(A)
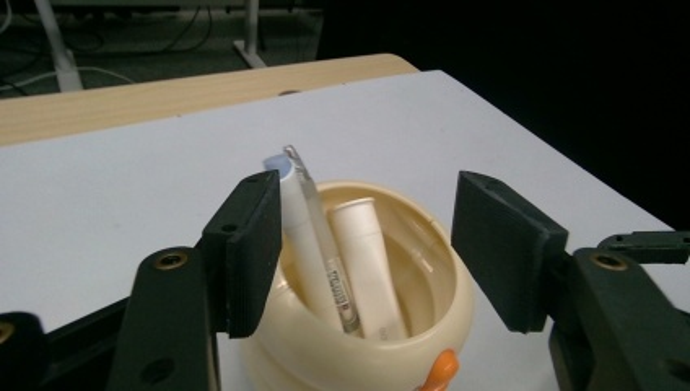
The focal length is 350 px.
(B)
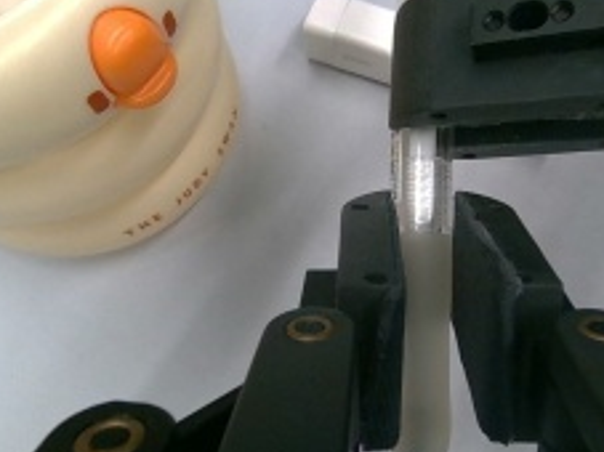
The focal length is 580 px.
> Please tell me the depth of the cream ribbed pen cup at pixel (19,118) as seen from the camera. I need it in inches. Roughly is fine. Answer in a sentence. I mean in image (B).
The cream ribbed pen cup at pixel (19,118) lies at roughly 5 inches from the camera.
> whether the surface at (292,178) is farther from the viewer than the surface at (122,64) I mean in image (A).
no
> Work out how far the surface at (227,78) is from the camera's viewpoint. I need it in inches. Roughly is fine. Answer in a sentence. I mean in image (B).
Seen from the camera, the surface at (227,78) lies at a depth of 7 inches.
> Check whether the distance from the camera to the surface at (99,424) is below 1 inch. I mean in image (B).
no
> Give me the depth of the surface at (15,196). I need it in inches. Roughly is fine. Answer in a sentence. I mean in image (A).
The distance from the camera to the surface at (15,196) is 10 inches.
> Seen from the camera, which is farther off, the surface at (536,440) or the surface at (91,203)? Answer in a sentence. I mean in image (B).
For the surface at (536,440) versus the surface at (91,203), the deeper object is the surface at (91,203).
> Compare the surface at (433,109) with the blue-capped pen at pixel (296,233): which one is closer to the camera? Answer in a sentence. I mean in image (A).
Weighing the surface at (433,109) against the blue-capped pen at pixel (296,233) for camera distance, the nearer is the blue-capped pen at pixel (296,233).
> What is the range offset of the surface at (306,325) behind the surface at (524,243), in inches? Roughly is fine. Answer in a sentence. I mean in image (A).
The front-to-back separation from the surface at (524,243) back to the surface at (306,325) is 2 inches.
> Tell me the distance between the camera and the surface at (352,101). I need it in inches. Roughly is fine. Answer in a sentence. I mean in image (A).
Looking through the camera, the surface at (352,101) is about 17 inches away.
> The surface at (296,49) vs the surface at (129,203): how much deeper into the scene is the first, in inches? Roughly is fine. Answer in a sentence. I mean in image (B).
The depth gap between the surface at (129,203) and the farther surface at (296,49) is 2 inches.
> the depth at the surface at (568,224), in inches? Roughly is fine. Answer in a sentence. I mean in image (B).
The z-distance from the camera to the surface at (568,224) is 8 inches.
